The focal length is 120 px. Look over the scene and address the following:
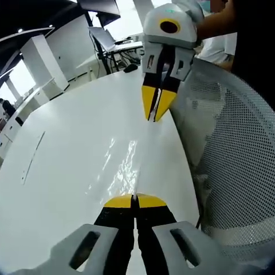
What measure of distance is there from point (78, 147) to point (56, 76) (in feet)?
14.357

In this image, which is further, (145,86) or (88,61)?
(88,61)

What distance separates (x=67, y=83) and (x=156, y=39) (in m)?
4.824

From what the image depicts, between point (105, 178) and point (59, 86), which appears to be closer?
point (105, 178)

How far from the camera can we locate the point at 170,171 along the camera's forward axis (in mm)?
238

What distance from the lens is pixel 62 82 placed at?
135.44 inches

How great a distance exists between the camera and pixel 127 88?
1.697 ft

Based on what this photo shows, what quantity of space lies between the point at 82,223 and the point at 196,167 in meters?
0.285

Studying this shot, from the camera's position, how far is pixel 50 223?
197 mm

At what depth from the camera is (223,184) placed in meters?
0.169

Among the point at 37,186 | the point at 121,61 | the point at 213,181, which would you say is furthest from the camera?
the point at 121,61

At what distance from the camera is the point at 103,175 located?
0.882 feet

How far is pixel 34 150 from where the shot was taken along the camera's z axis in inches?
16.68

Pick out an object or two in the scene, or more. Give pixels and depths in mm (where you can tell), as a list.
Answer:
- white table (60,171): 305 mm
- clear plastic zip bag (127,166)

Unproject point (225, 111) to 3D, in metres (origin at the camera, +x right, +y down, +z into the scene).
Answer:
(0.174, -0.051, 0.187)

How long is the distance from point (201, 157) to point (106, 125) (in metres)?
0.294

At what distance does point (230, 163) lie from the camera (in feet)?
0.556

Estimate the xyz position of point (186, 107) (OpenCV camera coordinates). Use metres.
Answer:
(0.132, -0.080, 0.300)
